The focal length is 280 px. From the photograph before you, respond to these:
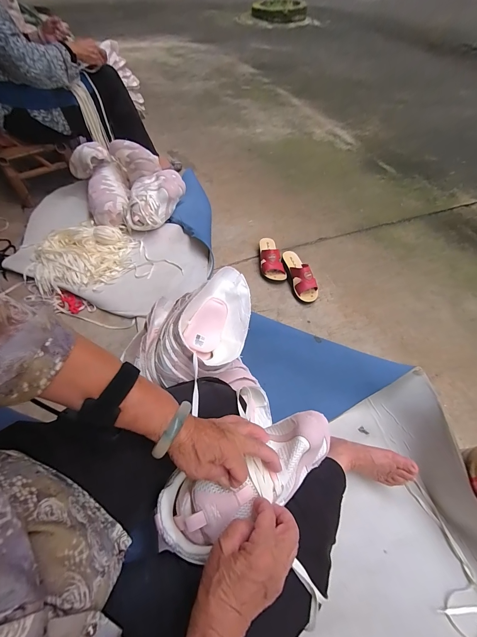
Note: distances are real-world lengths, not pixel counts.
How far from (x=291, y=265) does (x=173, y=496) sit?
0.834 m

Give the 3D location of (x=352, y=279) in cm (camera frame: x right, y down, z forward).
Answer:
(43.0, -14.7, 105.3)

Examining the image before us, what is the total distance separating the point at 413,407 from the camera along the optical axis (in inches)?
28.37

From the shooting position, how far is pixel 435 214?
131.7 cm

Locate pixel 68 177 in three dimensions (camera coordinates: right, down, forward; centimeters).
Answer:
(-75.9, -62.6, 124.8)

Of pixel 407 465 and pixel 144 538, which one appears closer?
pixel 144 538

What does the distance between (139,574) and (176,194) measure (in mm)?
1112

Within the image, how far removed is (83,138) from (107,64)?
29.2 cm

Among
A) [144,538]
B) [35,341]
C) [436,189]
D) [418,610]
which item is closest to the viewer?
[35,341]

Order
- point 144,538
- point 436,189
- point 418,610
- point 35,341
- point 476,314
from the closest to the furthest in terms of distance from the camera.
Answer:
point 35,341 < point 144,538 < point 418,610 < point 476,314 < point 436,189

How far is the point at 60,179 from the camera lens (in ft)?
4.094

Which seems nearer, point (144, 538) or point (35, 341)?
point (35, 341)

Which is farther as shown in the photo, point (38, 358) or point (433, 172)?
point (433, 172)

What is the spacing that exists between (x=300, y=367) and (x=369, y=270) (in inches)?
22.30

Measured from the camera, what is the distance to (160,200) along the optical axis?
1084 mm

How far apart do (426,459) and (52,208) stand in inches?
62.82

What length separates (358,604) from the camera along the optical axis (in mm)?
559

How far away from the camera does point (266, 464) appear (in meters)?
0.346

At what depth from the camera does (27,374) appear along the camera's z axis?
0.813 feet

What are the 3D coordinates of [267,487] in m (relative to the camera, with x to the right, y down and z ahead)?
(0.035, 0.205, 0.340)

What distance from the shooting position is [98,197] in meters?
1.058

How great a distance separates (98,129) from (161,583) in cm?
143.1

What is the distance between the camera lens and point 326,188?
4.645 feet
